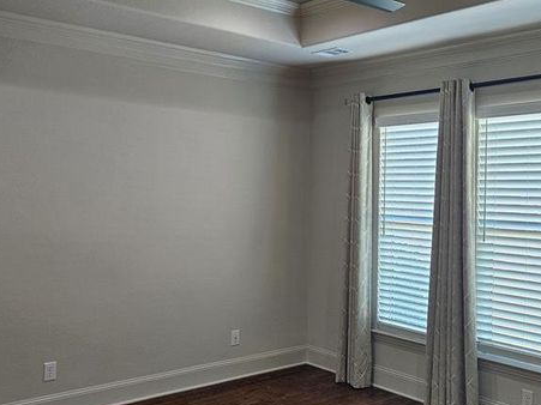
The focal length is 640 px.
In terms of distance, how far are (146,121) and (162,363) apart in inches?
73.6

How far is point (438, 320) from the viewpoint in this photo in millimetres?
4502

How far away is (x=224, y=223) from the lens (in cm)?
539

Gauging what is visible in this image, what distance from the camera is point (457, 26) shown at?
4.01 metres

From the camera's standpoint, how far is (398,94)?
16.3 feet

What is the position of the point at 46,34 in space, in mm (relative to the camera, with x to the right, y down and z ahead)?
(-1490, -1131, 4444)

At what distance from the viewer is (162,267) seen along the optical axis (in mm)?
5048

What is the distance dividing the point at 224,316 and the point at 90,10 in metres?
2.64

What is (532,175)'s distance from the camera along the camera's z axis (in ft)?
13.3

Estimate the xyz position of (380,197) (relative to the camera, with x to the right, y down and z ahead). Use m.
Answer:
(0.91, -0.04, 5.20)

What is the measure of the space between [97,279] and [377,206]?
2227 millimetres

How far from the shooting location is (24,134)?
14.5 ft

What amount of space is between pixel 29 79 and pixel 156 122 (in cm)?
95

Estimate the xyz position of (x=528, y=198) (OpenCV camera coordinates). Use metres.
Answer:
(1.71, -0.03, 4.07)

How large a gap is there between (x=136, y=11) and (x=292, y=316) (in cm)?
305

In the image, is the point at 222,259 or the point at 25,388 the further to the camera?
the point at 222,259

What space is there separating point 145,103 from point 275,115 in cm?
123

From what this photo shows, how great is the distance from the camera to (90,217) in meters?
4.70

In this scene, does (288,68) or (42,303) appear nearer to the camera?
(42,303)

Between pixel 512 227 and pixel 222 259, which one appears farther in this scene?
pixel 222 259

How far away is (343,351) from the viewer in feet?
17.4
